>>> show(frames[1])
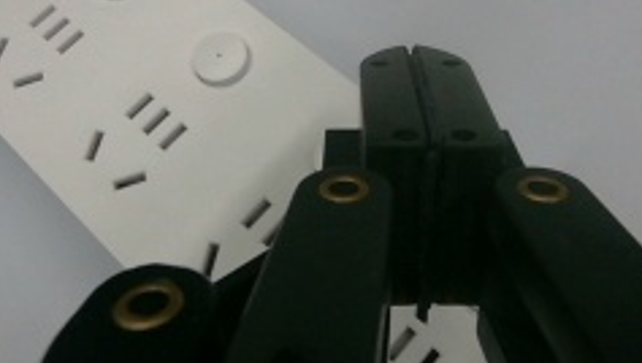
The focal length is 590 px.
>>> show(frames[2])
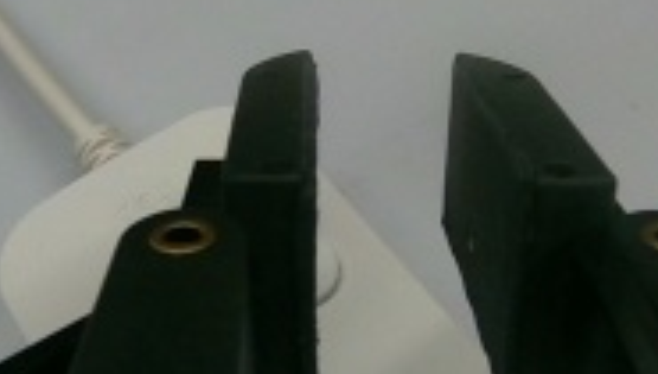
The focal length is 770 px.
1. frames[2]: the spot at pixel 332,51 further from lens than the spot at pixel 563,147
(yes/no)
Yes
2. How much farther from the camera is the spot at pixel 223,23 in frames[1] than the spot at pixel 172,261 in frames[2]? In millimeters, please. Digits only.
83
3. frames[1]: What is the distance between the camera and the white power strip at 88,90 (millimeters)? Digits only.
154
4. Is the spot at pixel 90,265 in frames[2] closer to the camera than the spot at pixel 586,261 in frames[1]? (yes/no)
No
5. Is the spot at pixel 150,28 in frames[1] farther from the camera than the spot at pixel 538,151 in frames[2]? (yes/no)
Yes
